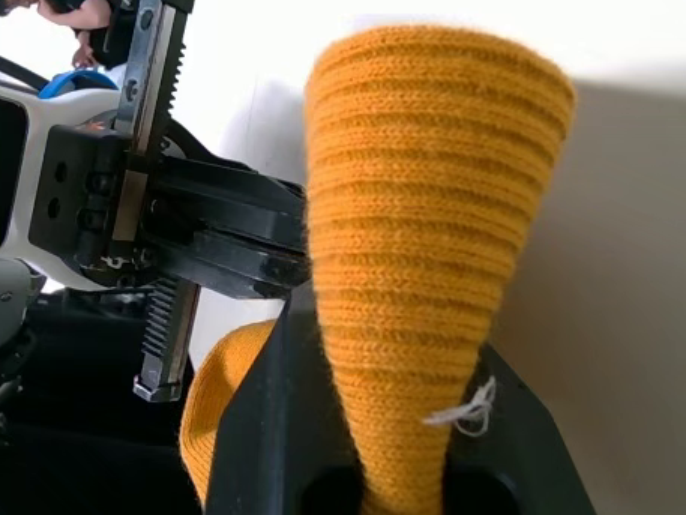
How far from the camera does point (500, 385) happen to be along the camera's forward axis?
70mm

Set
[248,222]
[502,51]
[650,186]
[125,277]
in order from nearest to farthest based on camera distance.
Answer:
[502,51], [650,186], [248,222], [125,277]

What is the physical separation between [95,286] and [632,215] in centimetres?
15.6

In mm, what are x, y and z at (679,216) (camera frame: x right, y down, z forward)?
(47, -6, 83)

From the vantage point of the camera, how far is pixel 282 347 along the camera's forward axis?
0.234 ft

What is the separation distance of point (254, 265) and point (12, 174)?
0.068 m

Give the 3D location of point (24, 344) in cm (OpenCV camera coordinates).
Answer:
(-17.1, 4.7, 30.8)

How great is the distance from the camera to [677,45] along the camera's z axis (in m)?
0.086

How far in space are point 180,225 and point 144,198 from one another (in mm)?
17

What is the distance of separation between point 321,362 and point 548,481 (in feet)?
0.088

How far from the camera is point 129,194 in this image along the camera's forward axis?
15.9 cm

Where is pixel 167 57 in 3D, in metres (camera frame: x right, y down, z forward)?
(-0.052, -0.059, 0.168)

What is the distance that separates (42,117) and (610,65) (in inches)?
5.48

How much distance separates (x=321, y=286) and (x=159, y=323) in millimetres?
140

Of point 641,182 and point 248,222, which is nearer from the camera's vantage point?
point 641,182

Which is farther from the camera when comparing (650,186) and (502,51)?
(650,186)

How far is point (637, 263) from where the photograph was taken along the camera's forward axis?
0.284ft

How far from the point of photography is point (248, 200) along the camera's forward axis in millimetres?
143

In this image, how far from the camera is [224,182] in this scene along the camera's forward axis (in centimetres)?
14.9

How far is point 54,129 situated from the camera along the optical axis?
0.153 m

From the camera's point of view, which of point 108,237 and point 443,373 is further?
point 108,237

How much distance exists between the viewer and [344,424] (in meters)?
0.063

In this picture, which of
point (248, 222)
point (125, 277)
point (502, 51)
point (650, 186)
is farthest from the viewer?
point (125, 277)
